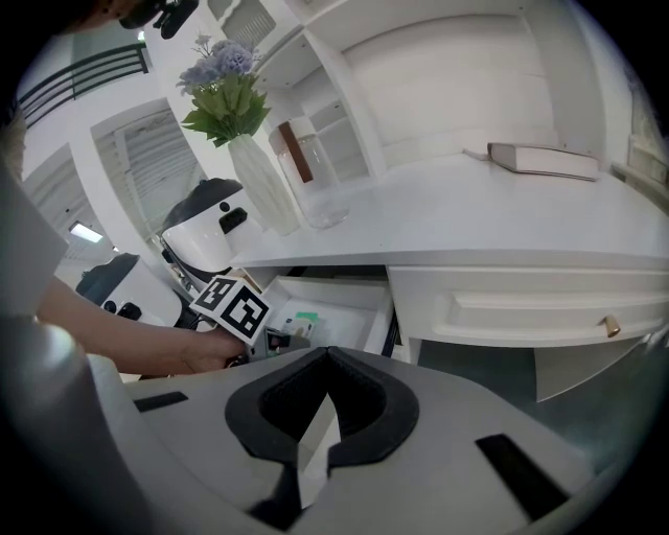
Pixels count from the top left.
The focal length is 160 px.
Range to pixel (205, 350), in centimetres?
14.8 centimetres
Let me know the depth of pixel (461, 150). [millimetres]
376 millimetres
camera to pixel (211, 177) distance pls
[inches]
41.7 inches
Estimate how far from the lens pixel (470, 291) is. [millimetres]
117 millimetres
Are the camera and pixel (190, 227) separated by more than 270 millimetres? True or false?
true
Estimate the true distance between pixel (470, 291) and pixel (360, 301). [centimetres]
22.2 centimetres
